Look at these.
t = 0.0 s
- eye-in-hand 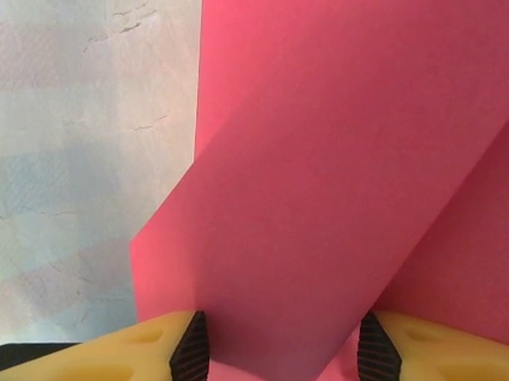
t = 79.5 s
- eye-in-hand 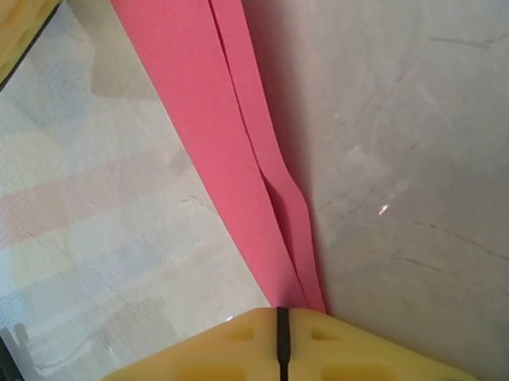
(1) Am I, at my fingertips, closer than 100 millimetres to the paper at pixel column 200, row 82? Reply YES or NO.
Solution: YES
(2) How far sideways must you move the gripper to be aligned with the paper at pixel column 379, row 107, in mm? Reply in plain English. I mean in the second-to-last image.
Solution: Should be 13 millimetres to the right.
